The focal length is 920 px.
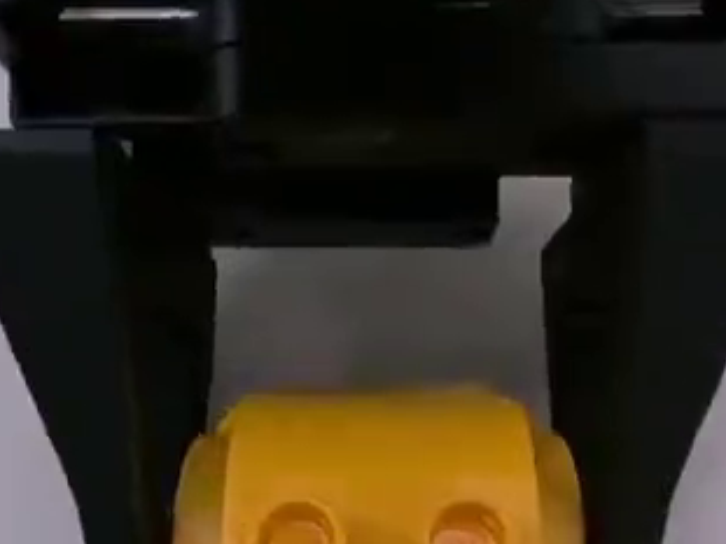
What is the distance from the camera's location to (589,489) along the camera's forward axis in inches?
4.52

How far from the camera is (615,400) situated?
0.11m

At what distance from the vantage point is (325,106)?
103mm

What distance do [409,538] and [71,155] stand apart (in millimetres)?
54

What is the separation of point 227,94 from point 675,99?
0.05 m

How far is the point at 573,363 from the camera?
12.5 cm

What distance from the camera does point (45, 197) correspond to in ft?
0.33

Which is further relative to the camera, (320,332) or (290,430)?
(320,332)

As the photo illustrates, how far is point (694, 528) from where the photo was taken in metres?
0.15

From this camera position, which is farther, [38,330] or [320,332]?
[320,332]

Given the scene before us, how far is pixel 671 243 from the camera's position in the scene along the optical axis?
101 millimetres

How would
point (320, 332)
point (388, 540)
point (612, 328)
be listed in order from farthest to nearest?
point (320, 332) > point (612, 328) > point (388, 540)

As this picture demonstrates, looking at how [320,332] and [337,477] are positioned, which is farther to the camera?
[320,332]

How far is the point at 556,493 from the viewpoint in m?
0.10

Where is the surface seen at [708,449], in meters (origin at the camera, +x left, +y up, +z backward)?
(-0.061, -0.031, -0.157)

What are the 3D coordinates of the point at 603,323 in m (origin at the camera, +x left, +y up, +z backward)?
(-0.030, -0.006, -0.112)

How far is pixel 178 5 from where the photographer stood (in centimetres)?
10.4

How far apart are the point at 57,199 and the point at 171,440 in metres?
0.03

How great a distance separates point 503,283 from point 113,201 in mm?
97

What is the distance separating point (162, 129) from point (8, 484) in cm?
8.3

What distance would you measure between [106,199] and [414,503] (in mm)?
47

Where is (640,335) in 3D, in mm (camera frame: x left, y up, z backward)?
(-32, -7, -104)

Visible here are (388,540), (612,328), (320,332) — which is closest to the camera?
(388,540)
